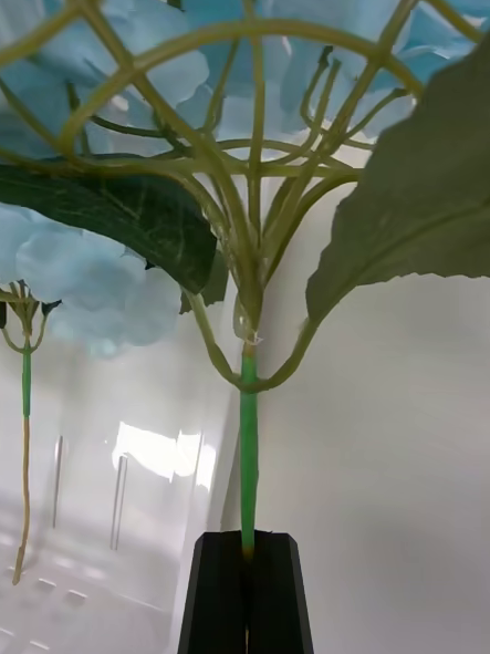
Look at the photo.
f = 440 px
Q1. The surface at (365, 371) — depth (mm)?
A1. 253

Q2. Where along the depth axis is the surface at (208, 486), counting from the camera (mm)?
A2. 242

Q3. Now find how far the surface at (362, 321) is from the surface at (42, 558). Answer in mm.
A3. 286

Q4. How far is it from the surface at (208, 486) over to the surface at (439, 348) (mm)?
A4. 151

